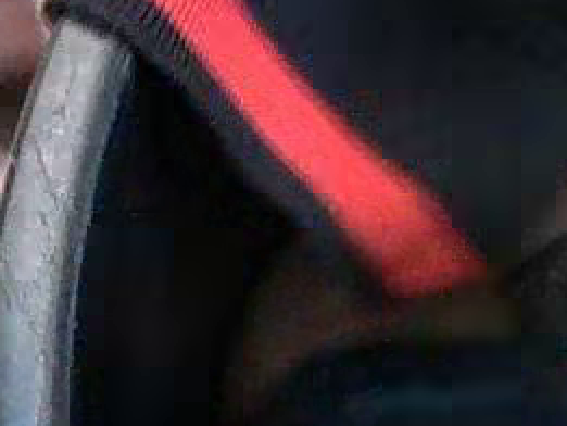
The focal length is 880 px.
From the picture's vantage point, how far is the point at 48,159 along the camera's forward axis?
0.091 metres

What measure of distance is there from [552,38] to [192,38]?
0.063m

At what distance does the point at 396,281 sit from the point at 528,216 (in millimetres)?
23

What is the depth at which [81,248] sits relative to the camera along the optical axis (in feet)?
0.286

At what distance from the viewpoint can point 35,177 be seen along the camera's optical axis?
0.090 metres

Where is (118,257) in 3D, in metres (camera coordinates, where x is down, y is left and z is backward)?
(0.005, 0.018, -0.096)

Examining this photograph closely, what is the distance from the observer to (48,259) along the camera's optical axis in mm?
85

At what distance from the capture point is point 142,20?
10.1cm

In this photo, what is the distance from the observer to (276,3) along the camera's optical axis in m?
0.113

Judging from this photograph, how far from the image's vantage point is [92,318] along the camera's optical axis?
0.293 feet

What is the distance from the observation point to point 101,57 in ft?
0.314

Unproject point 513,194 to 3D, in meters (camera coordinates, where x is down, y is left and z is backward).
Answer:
(-0.003, -0.036, -0.140)

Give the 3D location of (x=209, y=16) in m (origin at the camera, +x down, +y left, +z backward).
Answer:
(-0.023, 0.009, -0.108)

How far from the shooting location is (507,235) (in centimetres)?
13.9
